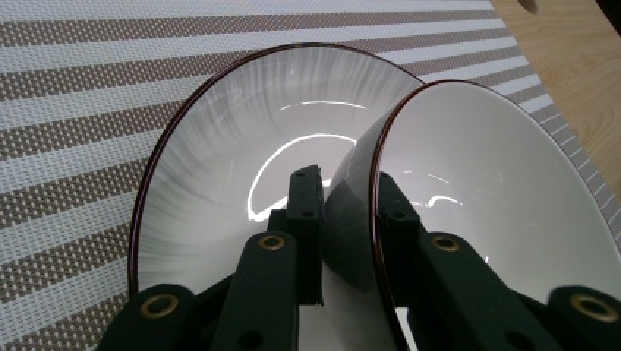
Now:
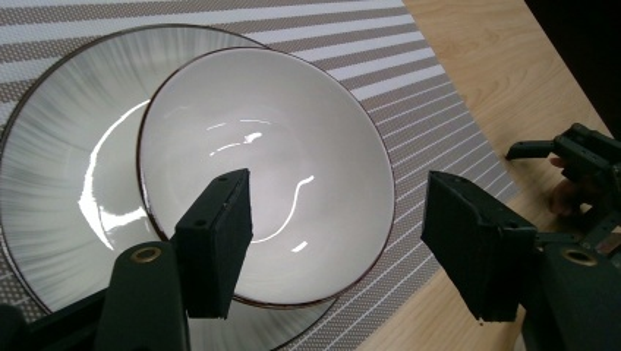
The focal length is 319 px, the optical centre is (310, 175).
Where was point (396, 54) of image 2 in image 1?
[506, 82]
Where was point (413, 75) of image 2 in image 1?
[525, 105]
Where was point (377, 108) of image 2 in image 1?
hidden
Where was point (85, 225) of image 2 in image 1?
hidden
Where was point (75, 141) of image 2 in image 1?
[202, 192]
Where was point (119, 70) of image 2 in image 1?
[251, 100]
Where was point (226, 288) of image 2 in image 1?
on the gripper
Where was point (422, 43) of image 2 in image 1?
[528, 68]
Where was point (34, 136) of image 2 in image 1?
[166, 192]
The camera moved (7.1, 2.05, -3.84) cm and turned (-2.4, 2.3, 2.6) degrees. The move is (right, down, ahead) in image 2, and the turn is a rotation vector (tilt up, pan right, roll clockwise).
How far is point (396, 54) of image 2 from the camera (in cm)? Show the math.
Same point in image 1: (506, 82)
Lens distortion: small
With the camera's turn undone = (506, 82) rotated by (2.4, -2.3, -2.6) degrees = (487, 61)
Parallax in x = 487 - 396 = 91 px
Pixels from centre = 487 - 310 = 177 px
Depth = (focal length * move right - pixels from centre * move ahead) / parallax = (319 * 7.1 - 177 * (-3.84)) / 91 = (2264.9 - (-679.68)) / 91 = 2944.58 / 91 = 32.4 cm
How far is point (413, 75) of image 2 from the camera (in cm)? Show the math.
Same point in image 1: (525, 105)
Lens distortion: small
With the camera's turn undone = (525, 105) rotated by (2.4, -2.3, -2.6) degrees = (505, 84)
Parallax in x = 505 - 413 = 92 px
Pixels from centre = 505 - 310 = 195 px
Depth = (focal length * move right - pixels from centre * move ahead) / parallax = (319 * 7.1 - 195 * (-3.84)) / 92 = (2264.9 - (-748.8)) / 92 = 3013.7 / 92 = 32.8 cm
